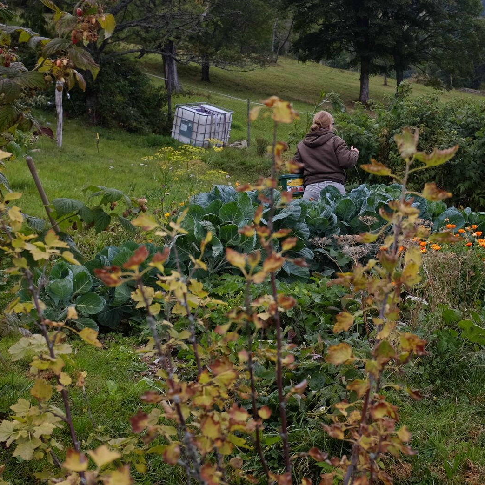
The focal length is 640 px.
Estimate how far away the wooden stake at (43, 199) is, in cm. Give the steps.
Opposite edges: (27, 156), (57, 233)
Actual size ≈ 26.4 cm
Size in the image = √((57 − 27)² + (233 − 156)²) = 83 px
Distance from the camera = focal length × actual size ÷ size in the image = 640 × 26.4 ÷ 83 = 203.6 cm
